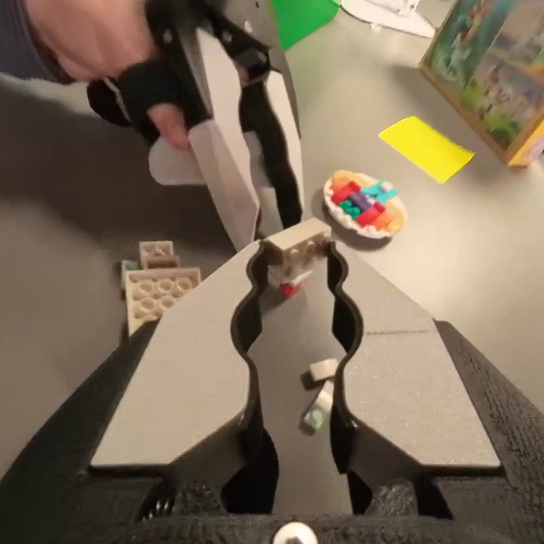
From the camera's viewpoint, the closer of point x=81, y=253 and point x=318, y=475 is point x=318, y=475.
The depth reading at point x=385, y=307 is 9.8 centimetres.
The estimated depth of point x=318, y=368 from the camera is 19.0 centimetres.
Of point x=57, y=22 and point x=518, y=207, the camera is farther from point x=518, y=207.
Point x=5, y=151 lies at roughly 23.3 centimetres from the camera.
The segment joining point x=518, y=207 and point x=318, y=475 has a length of 32.4 centimetres.
